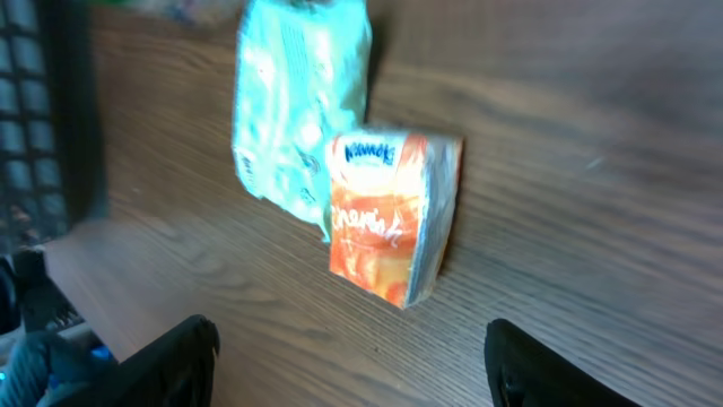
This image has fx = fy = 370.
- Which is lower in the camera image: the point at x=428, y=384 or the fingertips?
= the point at x=428, y=384
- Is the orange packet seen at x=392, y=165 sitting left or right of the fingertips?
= right
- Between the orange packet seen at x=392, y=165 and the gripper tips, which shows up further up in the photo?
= the orange packet seen at x=392, y=165
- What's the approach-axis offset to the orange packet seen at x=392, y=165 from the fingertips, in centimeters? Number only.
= 7
